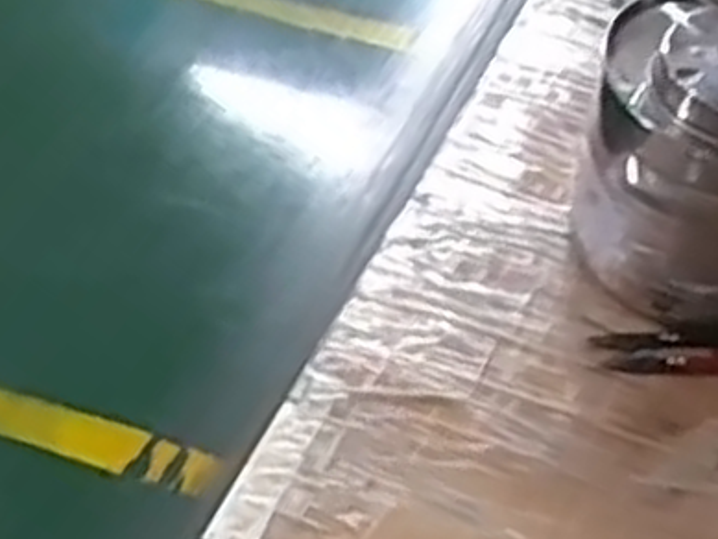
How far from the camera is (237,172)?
0.822 meters

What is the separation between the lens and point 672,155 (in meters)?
0.620

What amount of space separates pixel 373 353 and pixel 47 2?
39.5cm

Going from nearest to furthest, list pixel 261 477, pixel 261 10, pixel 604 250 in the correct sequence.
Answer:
pixel 261 477 < pixel 604 250 < pixel 261 10

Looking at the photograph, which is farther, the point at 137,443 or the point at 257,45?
the point at 257,45

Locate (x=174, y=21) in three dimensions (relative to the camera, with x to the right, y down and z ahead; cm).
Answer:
(-12.7, -17.2, 96.0)

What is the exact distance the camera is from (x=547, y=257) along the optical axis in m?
0.712

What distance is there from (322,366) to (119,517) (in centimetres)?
11.4

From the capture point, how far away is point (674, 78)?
0.642 metres

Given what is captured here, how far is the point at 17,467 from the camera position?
64.2cm

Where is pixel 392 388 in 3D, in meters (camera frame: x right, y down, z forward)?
(0.016, 0.055, 0.641)

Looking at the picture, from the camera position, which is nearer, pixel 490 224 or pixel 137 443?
pixel 137 443

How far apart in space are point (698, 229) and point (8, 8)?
478 mm

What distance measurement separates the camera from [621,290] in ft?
2.251

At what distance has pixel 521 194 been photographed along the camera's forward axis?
0.754m

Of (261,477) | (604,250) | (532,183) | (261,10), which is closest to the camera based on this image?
(261,477)

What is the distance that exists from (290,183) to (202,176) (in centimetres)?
5.3

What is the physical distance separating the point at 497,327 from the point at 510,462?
0.083 meters

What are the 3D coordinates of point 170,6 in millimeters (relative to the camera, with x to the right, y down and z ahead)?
(-129, -180, 949)

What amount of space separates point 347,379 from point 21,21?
38.1 centimetres

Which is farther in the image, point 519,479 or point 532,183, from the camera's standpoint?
point 532,183

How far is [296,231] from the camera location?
806 millimetres

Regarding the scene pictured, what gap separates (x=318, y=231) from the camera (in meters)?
0.805
